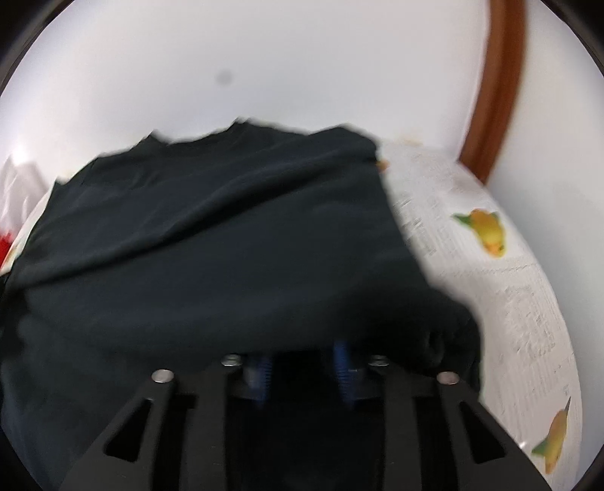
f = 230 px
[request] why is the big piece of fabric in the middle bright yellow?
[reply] It isn't, it's dark, almost black.
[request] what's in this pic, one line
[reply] A gripper up close to a dark cloth lying on a white printed surface, with a white wall behind.
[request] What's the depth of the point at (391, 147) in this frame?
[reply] 31.7 cm.
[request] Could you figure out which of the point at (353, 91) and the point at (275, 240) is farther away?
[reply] I think the point at (353, 91).
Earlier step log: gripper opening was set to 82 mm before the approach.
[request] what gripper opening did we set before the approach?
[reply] The gripper opening was set to 82 mm.
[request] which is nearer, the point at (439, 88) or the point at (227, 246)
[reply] It's the point at (227, 246).
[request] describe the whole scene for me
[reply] A dark, nearly black piece of fabric is bunched up on a white surface with a yellow and green fruit-like print. The gripper's dark fingers reach in from the bottom edge, up against the cloth. Behind it is a plain white wall, with a strip of brown wood at the upper right.
